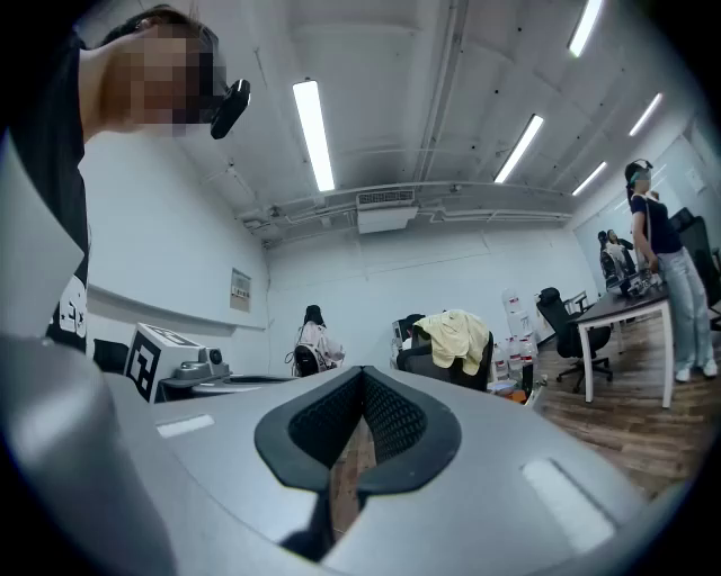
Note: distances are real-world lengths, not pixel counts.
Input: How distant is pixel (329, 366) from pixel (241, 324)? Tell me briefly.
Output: 1.46 m
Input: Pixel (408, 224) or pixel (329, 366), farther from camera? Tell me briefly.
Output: That's pixel (408, 224).
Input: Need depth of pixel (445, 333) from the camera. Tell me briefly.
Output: 0.73 m.
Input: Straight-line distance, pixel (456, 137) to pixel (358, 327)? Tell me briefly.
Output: Close to 3.55 m.
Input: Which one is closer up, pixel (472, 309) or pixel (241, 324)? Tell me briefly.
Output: Pixel (241, 324) is closer.
